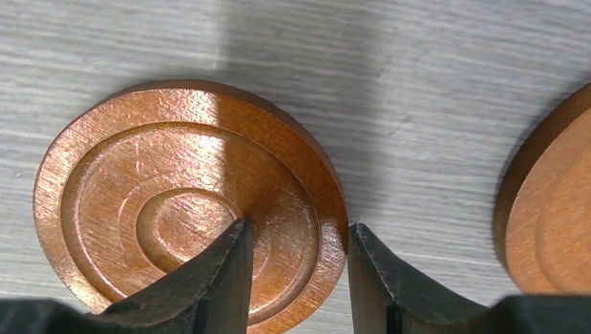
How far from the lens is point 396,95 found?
13.4 centimetres

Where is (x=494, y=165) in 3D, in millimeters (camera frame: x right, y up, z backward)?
(71, 0, -144)

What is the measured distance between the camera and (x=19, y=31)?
0.414 ft

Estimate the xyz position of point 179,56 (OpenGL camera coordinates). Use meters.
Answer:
(-0.035, 0.034, -0.129)

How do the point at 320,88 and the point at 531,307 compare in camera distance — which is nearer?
the point at 531,307

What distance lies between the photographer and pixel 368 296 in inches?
3.68

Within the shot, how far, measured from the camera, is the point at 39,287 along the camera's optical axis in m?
0.170

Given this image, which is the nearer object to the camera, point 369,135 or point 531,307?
point 531,307

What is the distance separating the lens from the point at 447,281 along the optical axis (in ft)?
0.548

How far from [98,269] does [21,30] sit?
8.5cm

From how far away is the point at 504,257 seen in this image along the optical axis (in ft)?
0.495

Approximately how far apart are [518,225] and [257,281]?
9.7 centimetres

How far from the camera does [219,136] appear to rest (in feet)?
0.435

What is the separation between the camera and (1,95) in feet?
0.442

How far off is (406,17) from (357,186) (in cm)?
5.8

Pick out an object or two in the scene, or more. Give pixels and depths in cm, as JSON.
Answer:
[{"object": "glossy coaster", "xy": [148, 195], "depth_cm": 14.2}]

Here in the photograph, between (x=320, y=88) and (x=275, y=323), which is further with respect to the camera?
(x=275, y=323)

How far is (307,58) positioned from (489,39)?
0.184ft
